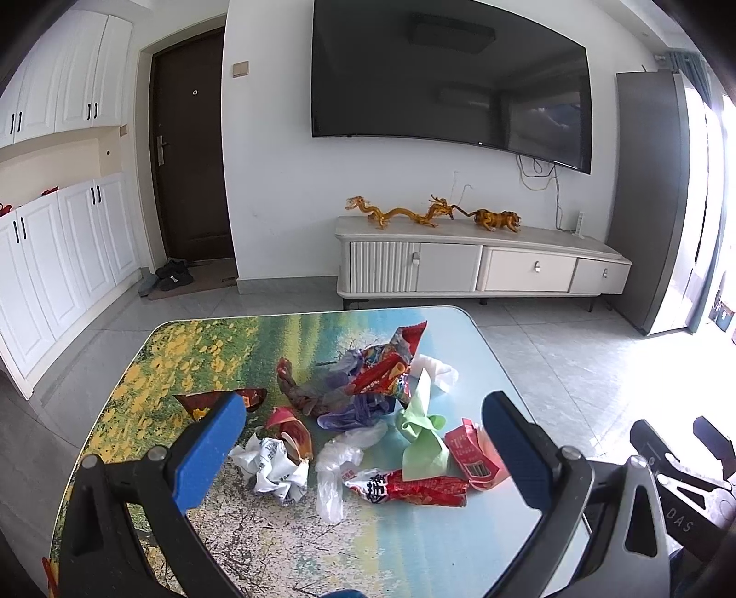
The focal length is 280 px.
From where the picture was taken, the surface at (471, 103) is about 39.4 inches away.
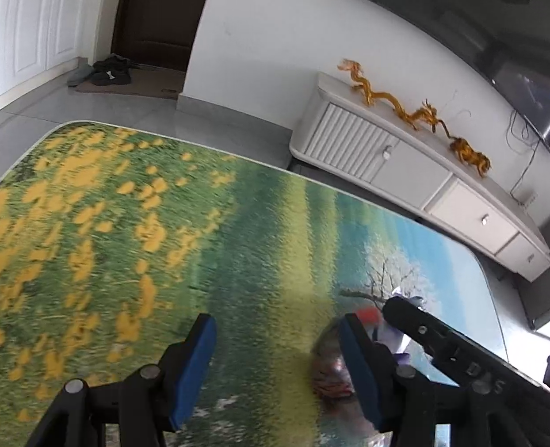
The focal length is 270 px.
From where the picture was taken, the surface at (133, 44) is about 59.5 inches away.
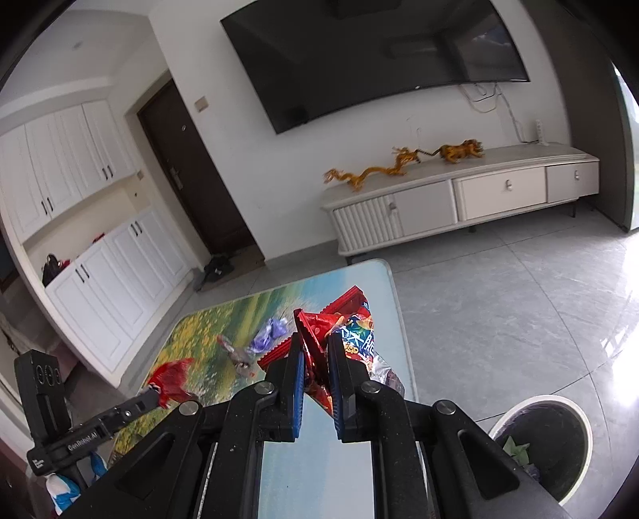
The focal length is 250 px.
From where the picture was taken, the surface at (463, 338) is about 28.7 inches away.
